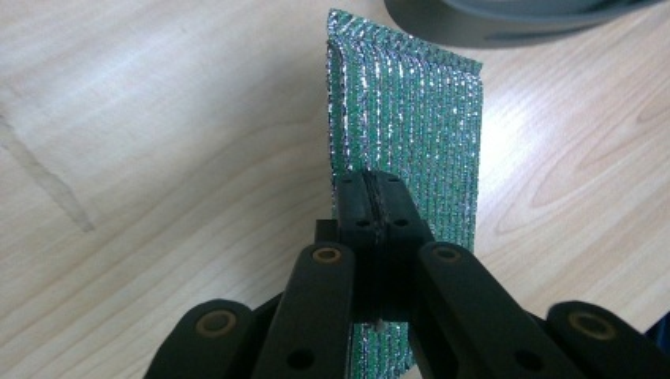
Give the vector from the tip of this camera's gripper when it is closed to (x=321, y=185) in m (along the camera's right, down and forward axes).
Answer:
(-0.017, -0.004, 0.072)

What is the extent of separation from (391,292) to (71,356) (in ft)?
0.590

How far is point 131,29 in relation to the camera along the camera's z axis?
0.531 ft

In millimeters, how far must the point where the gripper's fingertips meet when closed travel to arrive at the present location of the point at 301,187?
76

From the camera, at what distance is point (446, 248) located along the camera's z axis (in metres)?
0.077

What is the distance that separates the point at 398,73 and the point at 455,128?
4.4 cm

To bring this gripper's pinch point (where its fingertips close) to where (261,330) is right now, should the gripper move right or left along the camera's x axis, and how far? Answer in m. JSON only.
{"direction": "left", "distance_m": 0.023}

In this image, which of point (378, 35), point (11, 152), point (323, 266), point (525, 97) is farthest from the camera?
point (525, 97)

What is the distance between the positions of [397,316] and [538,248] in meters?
0.165

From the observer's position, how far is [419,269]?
73 mm

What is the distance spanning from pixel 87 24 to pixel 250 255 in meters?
0.134

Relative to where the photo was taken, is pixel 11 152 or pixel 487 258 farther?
pixel 487 258

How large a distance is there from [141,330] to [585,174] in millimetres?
270

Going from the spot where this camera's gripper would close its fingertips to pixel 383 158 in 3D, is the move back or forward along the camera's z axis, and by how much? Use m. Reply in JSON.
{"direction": "forward", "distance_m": 0.028}

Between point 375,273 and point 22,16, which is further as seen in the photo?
point 22,16

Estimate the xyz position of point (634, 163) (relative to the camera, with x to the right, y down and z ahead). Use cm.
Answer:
(19.0, -1.7, 21.6)

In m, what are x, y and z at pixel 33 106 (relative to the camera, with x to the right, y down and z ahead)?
(-0.140, -0.039, 0.158)

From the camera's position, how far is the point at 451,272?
6.9 cm

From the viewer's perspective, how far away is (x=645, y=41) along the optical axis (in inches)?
8.22

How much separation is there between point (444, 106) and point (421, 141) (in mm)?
21

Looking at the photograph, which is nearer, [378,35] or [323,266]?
[323,266]

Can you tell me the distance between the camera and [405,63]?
0.455 feet

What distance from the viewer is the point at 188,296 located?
0.178 meters

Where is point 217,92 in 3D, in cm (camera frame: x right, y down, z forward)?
(-5.9, -4.9, 17.1)

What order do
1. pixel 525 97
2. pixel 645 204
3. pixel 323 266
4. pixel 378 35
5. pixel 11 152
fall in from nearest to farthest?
1. pixel 323 266
2. pixel 378 35
3. pixel 11 152
4. pixel 525 97
5. pixel 645 204

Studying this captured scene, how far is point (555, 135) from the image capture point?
0.670 ft

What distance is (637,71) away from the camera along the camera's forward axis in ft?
0.689
